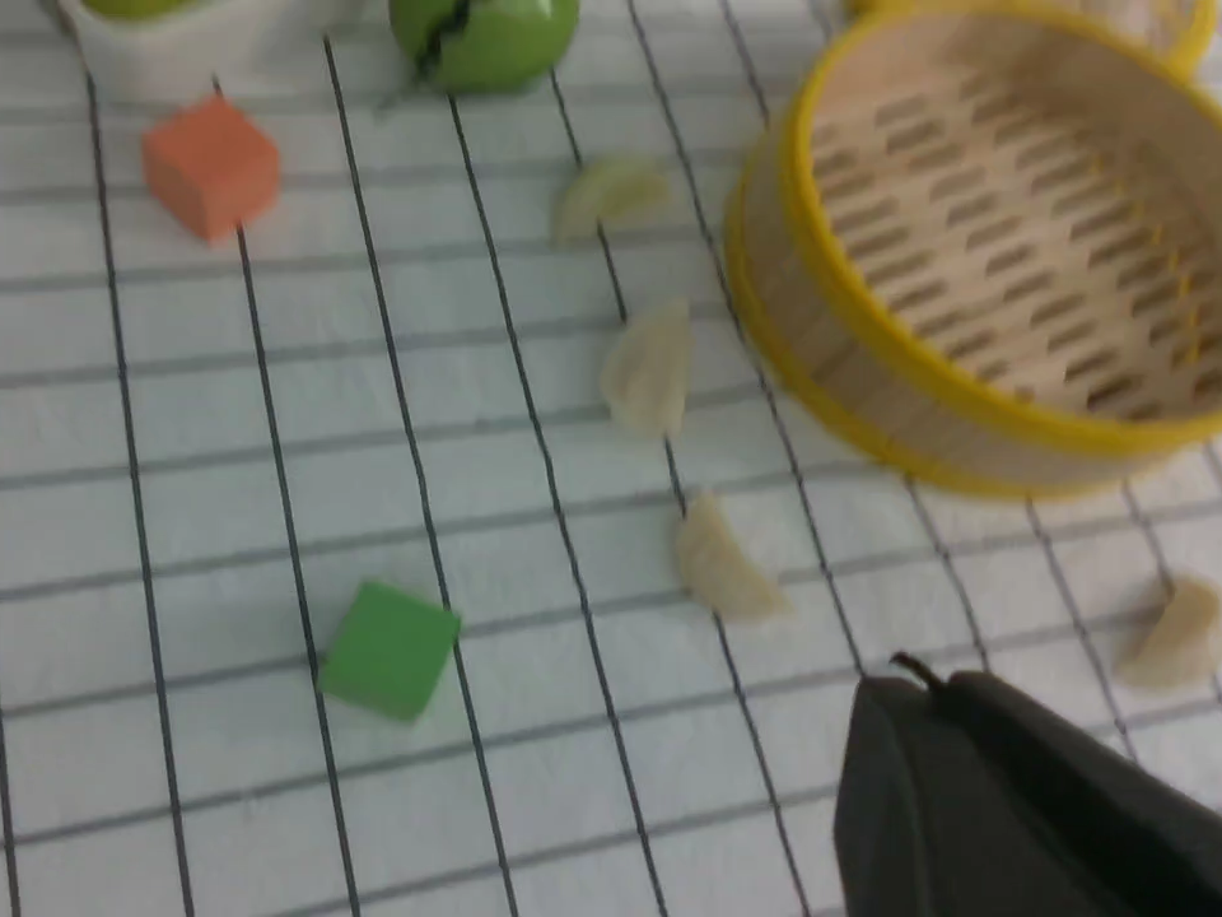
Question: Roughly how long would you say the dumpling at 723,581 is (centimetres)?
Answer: 4.6 centimetres

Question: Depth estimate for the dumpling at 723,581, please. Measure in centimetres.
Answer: 43.4 centimetres

